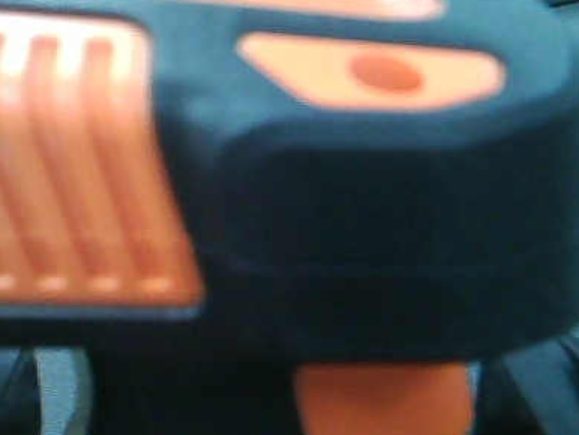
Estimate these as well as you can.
[request] Which of point 162,212 and point 77,368 is the camera farther from? Answer in a sentence.
[reply] It's point 77,368.
[request] Please report the distance between the lens and point 20,365. Tell me briefly.
[reply] 0.096 metres from the camera.
[request] I want to know how far point 488,315 is from the camera. Tell me briefly.
[reply] 0.062 metres from the camera.
